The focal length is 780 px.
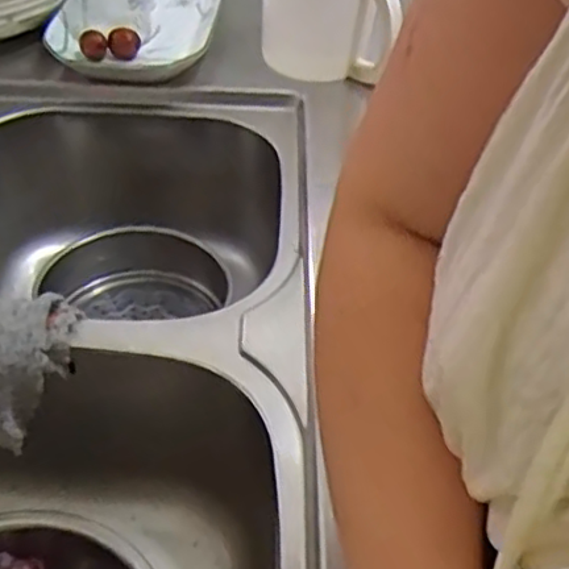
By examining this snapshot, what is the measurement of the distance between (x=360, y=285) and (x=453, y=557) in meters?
0.112

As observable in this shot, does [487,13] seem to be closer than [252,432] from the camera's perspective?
Yes

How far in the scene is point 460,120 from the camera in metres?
0.279

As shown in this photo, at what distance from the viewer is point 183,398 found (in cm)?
57.4

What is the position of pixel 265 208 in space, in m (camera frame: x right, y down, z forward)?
(-0.022, -0.081, 0.845)

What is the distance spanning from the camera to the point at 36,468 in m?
0.651

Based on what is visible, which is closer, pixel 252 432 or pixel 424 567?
pixel 424 567

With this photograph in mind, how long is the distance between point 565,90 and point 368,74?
65.4 centimetres

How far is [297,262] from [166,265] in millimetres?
249

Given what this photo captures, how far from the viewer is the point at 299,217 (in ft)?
2.231

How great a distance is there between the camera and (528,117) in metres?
0.237

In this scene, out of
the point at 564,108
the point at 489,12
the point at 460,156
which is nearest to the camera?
the point at 564,108

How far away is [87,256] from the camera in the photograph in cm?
83.2

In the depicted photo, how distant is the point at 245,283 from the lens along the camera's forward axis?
881mm

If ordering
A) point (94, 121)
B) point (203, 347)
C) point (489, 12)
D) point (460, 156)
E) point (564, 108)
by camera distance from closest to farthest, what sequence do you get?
point (564, 108) < point (489, 12) < point (460, 156) < point (203, 347) < point (94, 121)

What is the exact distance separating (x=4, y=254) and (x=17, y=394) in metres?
0.352

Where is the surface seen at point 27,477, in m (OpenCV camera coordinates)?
(-0.223, 0.167, 0.651)

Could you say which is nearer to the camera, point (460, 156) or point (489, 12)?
point (489, 12)

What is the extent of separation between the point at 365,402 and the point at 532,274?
0.113 meters

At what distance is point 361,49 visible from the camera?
2.755 feet

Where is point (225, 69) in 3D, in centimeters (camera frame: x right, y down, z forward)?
(-6.4, -22.8, 84.1)

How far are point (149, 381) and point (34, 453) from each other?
0.152 meters

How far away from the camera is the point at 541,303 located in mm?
224
